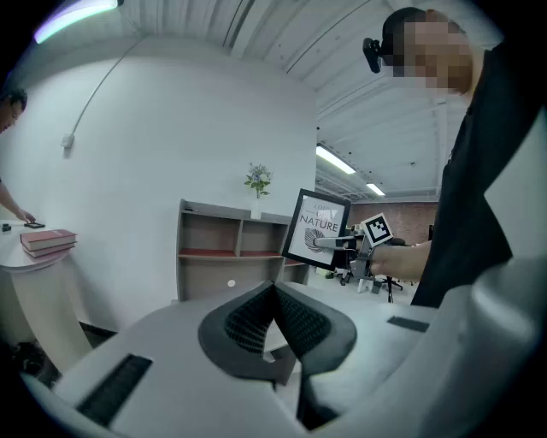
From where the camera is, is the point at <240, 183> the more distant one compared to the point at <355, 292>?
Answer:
No
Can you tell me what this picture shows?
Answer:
A gripper's-eye view of a white room shows a person in dark clothing using a hand-held gripper to hold a framed print near a low shelf unit, with another person at the left edge.
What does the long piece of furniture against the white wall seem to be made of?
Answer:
It looks like it is made of wood or a wood-like board with a greyish finish.
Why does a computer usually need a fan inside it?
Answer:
A fan moves hot air away from parts like the processor so they don't overheat.
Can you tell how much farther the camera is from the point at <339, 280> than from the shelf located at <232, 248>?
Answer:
Approximately 2.238 m
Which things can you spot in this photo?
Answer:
I can see a framed print, a shelf unit, a plant with green leaves, a stack of red books, a white stand, ceiling lights, two people and gripper jaws.
